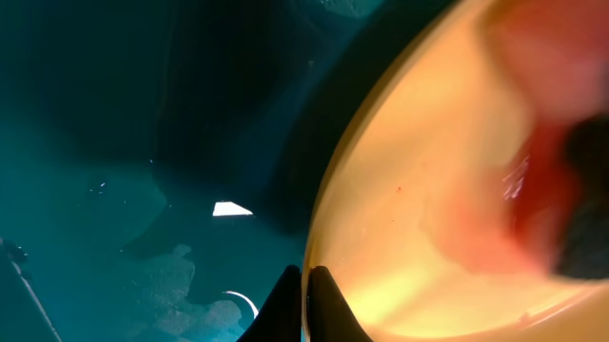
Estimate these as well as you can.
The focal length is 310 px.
Depth reading at the spot at column 365, row 139? [centimetres]
I'd estimate 8.9 centimeters.
distance from camera to the spot at column 186, row 234? [centimetres]
Approximately 10.0 centimeters.
I want to know how far the spot at column 131, row 112 is from the camera. [centimetres]
Roughly 7.8 centimeters.
